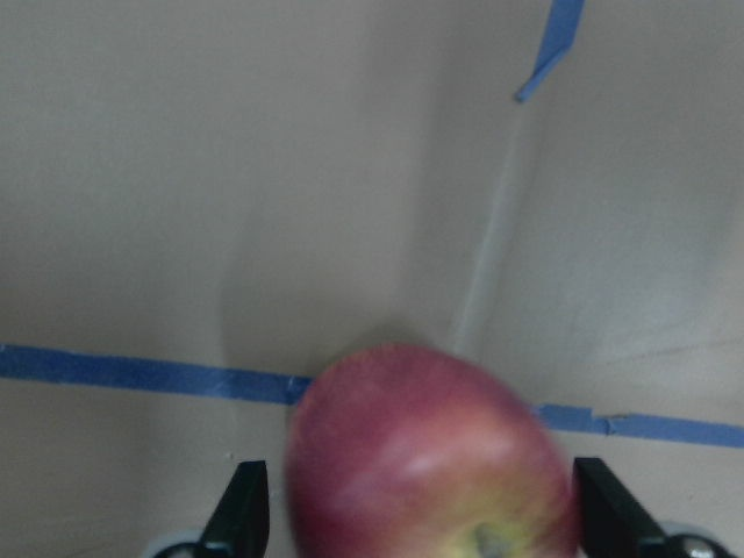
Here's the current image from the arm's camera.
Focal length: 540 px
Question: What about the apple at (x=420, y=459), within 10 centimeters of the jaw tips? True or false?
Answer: True.

